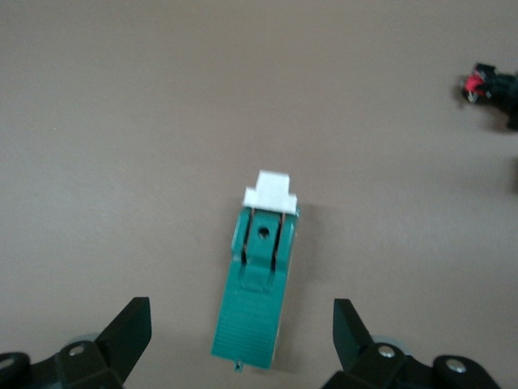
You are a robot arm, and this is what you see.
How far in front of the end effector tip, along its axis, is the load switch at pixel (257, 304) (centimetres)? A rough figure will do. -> 6 cm
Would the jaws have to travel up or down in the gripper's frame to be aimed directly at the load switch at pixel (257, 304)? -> down
